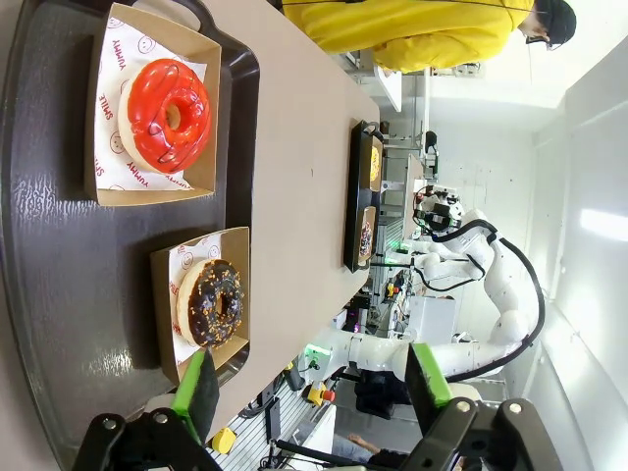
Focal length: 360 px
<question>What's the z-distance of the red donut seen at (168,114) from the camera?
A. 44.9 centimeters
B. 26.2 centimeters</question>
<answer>B. 26.2 centimeters</answer>
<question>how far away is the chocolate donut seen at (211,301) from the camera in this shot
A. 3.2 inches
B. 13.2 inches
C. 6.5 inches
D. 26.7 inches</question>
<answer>B. 13.2 inches</answer>
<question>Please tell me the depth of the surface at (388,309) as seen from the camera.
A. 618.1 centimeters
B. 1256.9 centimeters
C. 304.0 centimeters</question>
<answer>C. 304.0 centimeters</answer>
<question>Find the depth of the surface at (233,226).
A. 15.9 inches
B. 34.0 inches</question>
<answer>A. 15.9 inches</answer>
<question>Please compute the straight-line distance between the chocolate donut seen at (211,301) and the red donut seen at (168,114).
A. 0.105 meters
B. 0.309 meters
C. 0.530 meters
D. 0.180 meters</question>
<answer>D. 0.180 meters</answer>
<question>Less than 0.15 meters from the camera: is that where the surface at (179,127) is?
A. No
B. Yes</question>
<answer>A. No</answer>
